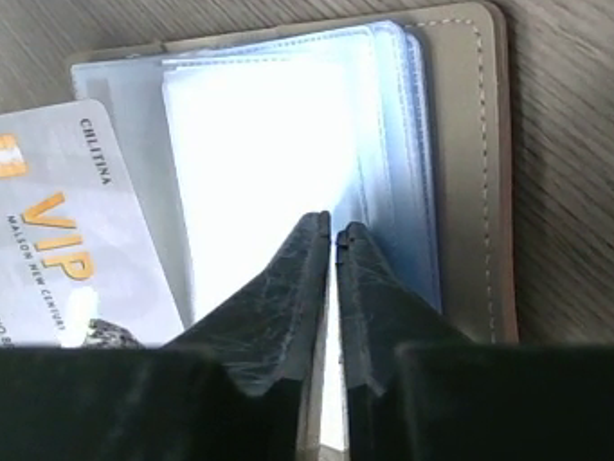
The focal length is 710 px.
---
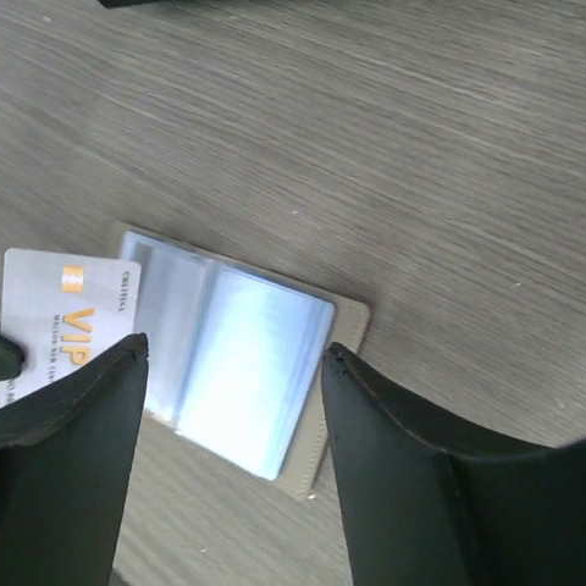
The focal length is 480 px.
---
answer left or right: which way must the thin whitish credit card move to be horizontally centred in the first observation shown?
right
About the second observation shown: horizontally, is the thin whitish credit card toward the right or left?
left
